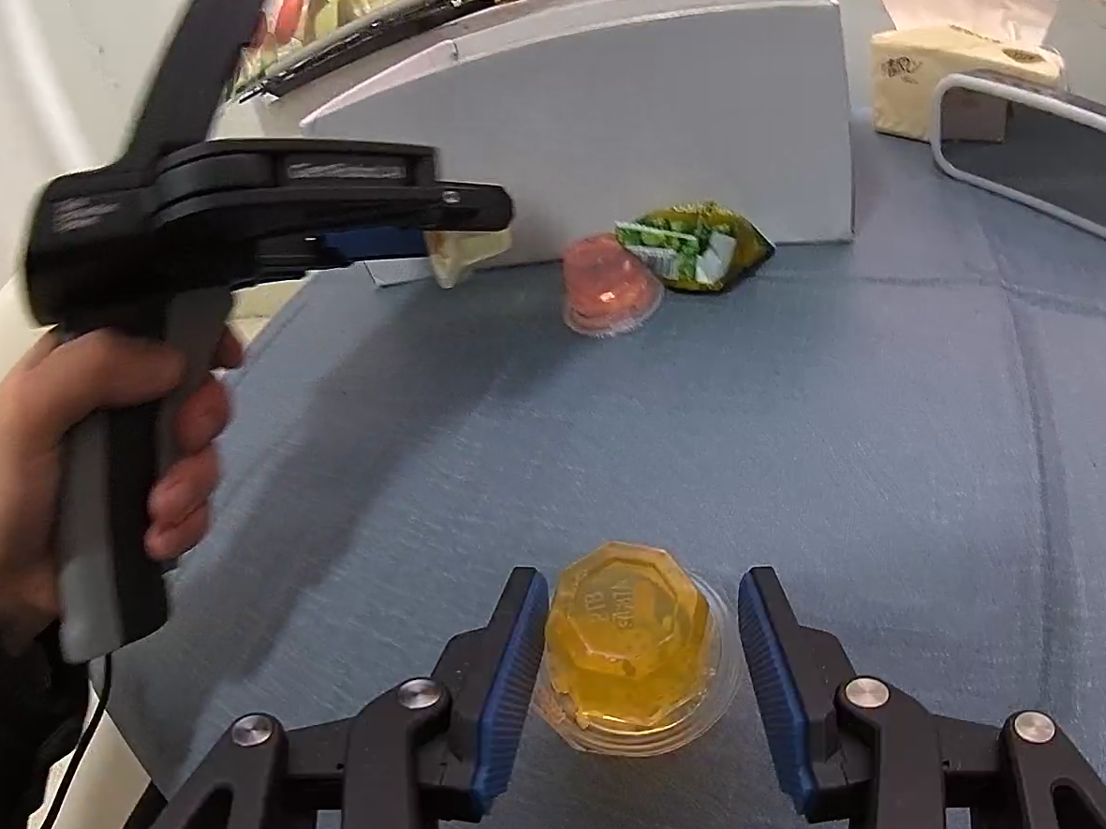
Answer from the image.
Taking the tissue box located at 958,59 as reference, the green snack packet appears on the left side in the photo.
With the pink jelly cup located at 611,290 as reference, camera depth of the yellow jelly cup located at 630,654: closer.
From the camera's view, relative to the tissue box located at 958,59, the pink jelly cup located at 611,290 is on the left.
